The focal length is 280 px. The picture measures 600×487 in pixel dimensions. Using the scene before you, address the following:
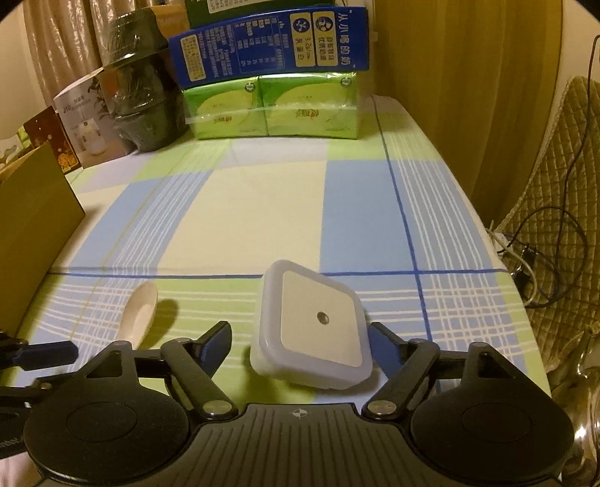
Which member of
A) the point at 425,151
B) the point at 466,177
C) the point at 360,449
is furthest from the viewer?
the point at 466,177

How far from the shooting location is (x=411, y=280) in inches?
7.86

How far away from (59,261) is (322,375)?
1.154 ft

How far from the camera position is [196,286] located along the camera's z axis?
21.6 centimetres

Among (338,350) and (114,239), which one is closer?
(338,350)

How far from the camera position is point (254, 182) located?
0.307 meters

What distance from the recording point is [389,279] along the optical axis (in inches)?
7.97

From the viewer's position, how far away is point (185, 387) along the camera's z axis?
65mm

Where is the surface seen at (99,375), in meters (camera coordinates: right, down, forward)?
(-0.060, 0.035, 0.063)

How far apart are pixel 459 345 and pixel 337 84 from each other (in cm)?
31.8

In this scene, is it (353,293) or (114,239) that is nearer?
(353,293)

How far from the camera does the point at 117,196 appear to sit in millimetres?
335

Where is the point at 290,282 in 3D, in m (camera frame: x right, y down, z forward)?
(-0.004, 0.011, 0.137)

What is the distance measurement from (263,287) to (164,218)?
8.27 inches

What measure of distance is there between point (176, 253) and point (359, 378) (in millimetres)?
200

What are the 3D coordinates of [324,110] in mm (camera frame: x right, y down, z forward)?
(34, -197, 332)

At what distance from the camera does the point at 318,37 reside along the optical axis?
26.4 cm

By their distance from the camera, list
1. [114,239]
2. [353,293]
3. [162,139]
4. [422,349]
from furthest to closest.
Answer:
[162,139] > [114,239] > [353,293] > [422,349]

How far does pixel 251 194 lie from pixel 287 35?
0.705 ft

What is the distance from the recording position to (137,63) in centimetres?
30.1

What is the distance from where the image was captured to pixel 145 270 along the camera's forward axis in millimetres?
234

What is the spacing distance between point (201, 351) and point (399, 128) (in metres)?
0.415

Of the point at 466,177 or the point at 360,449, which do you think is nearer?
the point at 360,449
